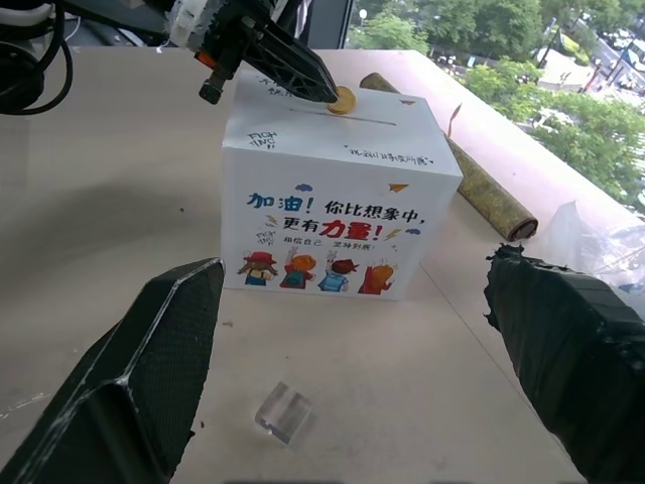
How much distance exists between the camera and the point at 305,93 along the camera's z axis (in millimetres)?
308

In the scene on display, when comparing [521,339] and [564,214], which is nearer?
[521,339]

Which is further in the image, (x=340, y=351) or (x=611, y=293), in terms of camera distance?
(x=340, y=351)

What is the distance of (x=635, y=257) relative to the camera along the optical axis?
1.075 ft

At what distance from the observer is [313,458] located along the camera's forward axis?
26.9cm

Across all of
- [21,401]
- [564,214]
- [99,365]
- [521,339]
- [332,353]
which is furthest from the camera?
[564,214]

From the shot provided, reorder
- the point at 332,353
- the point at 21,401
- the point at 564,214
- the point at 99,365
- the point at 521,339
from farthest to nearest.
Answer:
1. the point at 564,214
2. the point at 332,353
3. the point at 21,401
4. the point at 521,339
5. the point at 99,365

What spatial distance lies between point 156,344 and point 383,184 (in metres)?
0.248

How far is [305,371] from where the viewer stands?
0.314m

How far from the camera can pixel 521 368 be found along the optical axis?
8.5cm

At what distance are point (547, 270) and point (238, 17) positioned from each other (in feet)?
0.818

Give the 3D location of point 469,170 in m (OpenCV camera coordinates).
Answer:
(0.191, -0.088, 0.488)

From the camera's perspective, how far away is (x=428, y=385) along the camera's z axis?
1.068 ft

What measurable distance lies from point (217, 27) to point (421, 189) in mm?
181

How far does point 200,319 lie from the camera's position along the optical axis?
8.5cm

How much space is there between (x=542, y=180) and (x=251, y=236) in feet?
1.442

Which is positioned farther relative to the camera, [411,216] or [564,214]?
[564,214]

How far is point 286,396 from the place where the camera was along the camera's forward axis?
0.289 metres

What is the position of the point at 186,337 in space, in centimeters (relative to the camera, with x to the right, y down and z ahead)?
(-2.6, 1.9, 7.8)

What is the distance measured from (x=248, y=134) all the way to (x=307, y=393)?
199mm

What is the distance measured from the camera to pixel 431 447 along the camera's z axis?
11.50 inches

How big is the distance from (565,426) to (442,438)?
0.260 m

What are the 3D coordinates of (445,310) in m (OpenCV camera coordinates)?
(0.127, 0.067, 0.382)
